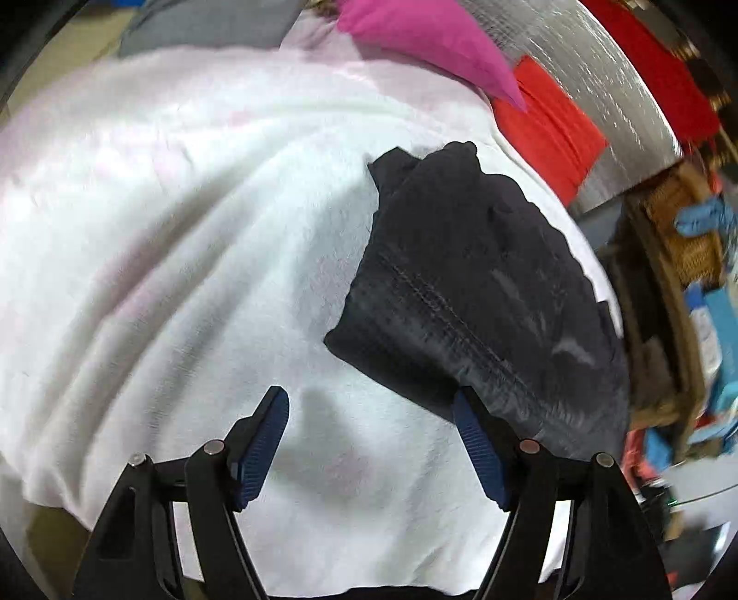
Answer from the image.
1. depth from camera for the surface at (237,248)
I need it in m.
about 0.145 metres
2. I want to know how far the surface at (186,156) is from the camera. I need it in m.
about 0.146 metres
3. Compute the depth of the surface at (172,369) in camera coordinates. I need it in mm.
about 112 millimetres
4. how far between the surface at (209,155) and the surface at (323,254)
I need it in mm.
about 115 millimetres
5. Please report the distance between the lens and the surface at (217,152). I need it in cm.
about 15.9 centimetres
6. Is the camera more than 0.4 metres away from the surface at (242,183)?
nope
